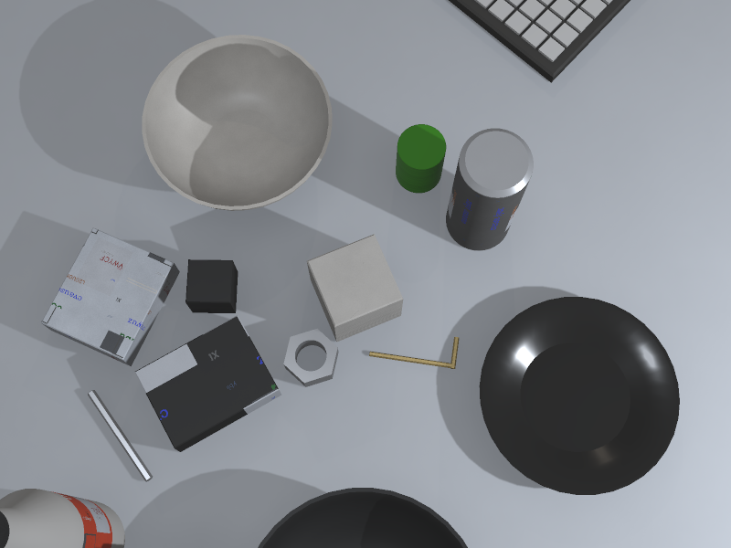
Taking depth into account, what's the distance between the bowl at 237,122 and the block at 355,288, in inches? 7.8
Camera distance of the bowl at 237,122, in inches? 33.9
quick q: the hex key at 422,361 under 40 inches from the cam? Yes.
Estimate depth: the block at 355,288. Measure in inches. 30.1
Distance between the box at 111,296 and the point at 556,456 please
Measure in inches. 14.5
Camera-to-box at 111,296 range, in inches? 31.2
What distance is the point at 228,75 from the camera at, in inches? 33.7
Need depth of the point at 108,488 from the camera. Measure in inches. 30.7
